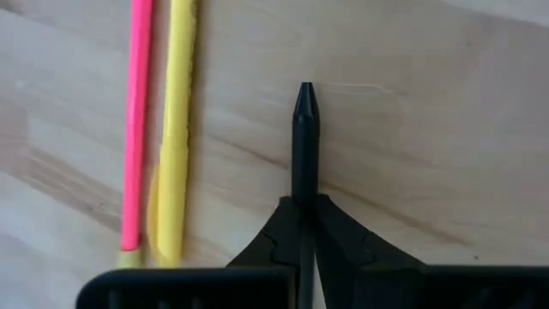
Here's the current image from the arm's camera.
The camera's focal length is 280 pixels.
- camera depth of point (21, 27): 11.9 cm
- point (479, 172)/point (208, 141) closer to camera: Point (479, 172)
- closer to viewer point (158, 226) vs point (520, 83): Point (520, 83)
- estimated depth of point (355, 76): 8.9 cm
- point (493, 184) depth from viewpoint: 8.7 cm
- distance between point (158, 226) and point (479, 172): 12.3 cm
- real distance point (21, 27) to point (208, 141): 9.8 cm
